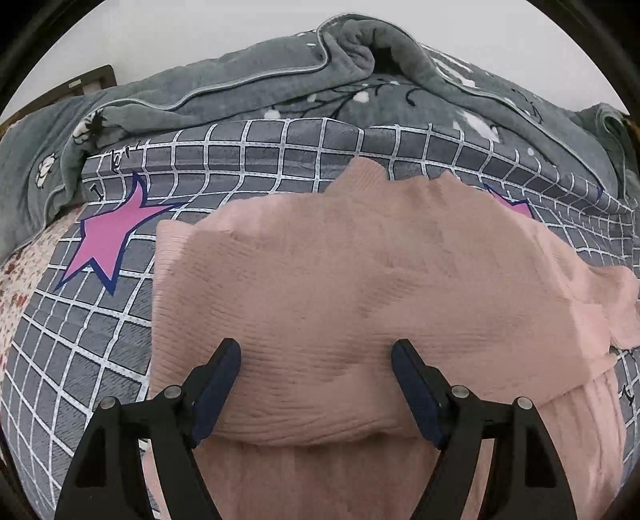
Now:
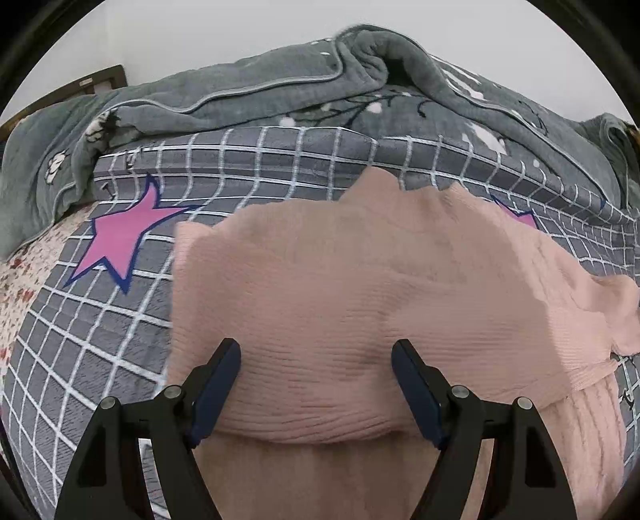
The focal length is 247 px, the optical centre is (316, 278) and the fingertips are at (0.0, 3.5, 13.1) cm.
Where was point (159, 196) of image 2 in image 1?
[145, 194]
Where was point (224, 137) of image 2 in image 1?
[208, 133]
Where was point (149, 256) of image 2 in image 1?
[134, 256]
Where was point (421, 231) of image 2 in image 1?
[412, 221]
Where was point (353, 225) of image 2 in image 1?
[341, 217]
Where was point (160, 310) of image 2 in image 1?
[144, 310]
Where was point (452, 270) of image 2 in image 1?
[445, 262]
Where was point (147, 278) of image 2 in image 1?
[132, 278]
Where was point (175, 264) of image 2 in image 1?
[159, 263]
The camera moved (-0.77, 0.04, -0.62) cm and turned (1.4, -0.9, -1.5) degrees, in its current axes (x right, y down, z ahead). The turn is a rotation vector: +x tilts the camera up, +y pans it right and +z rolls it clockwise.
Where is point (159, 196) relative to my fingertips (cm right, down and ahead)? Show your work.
Same point in image 1: (145, 194)
Lens distortion: too large to triangulate
Depth by eye ≈ 25.2 cm
Right of the camera ≈ -19.8 cm
Down from the camera ≈ -10.3 cm
From the fingertips = (right, down, depth) - fingertips = (-19.8, -10.3, 25.2) - (0.0, 3.5, 13.1) = (-19.8, -13.8, 12.1) cm
Between the fingers? no
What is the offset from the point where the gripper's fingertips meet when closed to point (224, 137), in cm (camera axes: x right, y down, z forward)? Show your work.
Same point in image 1: (208, 133)
Lens distortion: too large to triangulate
Depth by eye ≈ 23.2 cm
Right of the camera ≈ -10.4 cm
Down from the camera ≈ -15.9 cm
From the fingertips = (right, down, depth) - fingertips = (-10.4, -15.9, 23.2) - (0.0, 3.5, 13.1) = (-10.4, -19.4, 10.1) cm
Between the fingers? no
